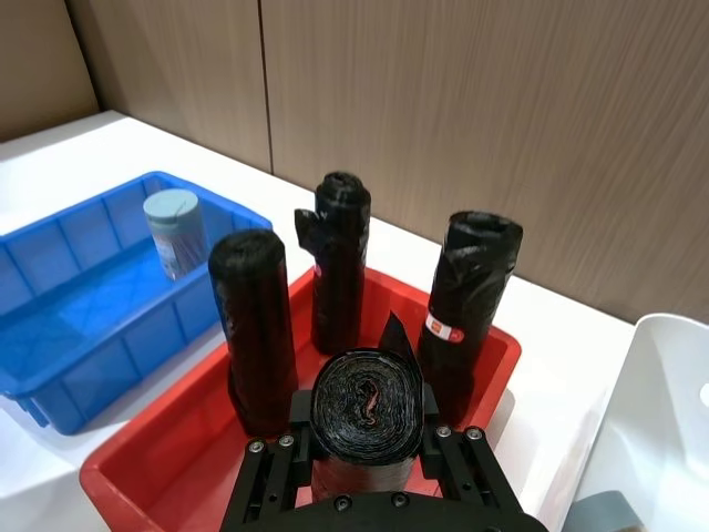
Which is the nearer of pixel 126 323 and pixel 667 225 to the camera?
pixel 126 323

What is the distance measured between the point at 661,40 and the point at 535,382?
11.13 inches

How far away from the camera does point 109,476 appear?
0.241m

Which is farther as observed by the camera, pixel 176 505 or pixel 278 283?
pixel 176 505

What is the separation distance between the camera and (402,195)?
52.0 centimetres

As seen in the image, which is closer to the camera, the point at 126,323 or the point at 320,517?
the point at 320,517

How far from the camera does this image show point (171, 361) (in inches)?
14.76

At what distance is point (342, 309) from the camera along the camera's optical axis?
0.351m

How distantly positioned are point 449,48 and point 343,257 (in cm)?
23.4

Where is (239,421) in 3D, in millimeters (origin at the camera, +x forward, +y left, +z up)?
(318, 82, -113)

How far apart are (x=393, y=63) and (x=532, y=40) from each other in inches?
5.32

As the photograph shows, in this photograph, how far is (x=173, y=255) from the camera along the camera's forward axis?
42.2 cm

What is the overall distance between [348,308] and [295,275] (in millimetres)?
136

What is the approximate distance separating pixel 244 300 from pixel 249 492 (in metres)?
0.125

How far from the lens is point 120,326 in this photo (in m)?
0.312

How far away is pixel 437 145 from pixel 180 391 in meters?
0.343

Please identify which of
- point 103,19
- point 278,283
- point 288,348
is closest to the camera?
point 278,283

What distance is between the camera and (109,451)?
0.787ft

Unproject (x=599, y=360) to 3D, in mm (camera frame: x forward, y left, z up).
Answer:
(403, -230, -88)

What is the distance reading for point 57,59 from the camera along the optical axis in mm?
684

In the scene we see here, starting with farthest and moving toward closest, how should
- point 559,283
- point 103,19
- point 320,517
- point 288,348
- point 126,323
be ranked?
point 103,19, point 559,283, point 126,323, point 288,348, point 320,517

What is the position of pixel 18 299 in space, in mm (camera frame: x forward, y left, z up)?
(403, 312, -31)

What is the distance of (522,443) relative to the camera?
1.103 feet
